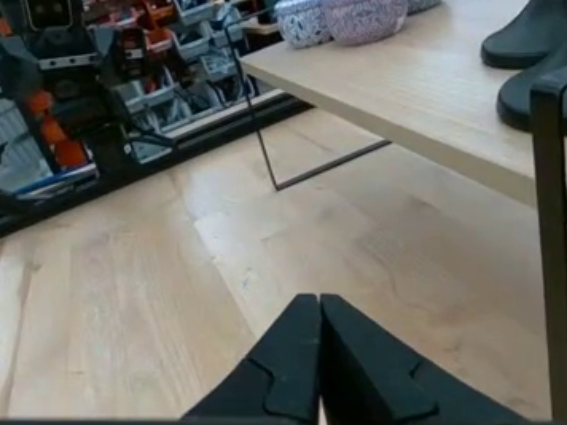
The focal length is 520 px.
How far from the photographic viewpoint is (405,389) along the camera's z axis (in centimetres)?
6.5

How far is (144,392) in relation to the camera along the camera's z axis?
0.35m

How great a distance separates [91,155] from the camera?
71.0 centimetres

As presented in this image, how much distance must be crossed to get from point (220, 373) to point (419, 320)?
5.34 inches

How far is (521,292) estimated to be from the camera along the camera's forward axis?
1.081ft

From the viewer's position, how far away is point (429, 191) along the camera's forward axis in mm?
472

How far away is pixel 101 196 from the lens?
732 millimetres

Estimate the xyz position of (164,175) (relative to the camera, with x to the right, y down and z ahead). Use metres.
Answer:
(-0.169, -0.051, 0.727)

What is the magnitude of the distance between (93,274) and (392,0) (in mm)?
379

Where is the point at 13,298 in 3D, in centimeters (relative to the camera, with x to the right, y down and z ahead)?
(-28.5, 9.1, 52.9)

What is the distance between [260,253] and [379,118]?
23.6 cm

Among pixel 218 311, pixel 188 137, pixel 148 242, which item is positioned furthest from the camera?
pixel 188 137

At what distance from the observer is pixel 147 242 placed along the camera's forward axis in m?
0.56

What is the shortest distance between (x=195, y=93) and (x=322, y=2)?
87.33 inches

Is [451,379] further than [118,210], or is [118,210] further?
[118,210]

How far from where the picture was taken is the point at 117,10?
232.1 cm

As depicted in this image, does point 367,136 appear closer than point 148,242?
No

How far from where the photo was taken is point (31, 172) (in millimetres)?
3038

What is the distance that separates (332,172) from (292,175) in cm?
4.9

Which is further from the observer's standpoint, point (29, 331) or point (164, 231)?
point (164, 231)

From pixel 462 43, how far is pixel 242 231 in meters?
0.27

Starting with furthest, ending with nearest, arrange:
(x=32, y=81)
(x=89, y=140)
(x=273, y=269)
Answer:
(x=89, y=140) > (x=32, y=81) > (x=273, y=269)

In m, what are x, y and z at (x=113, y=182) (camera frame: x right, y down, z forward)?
(-0.244, -0.043, 0.731)
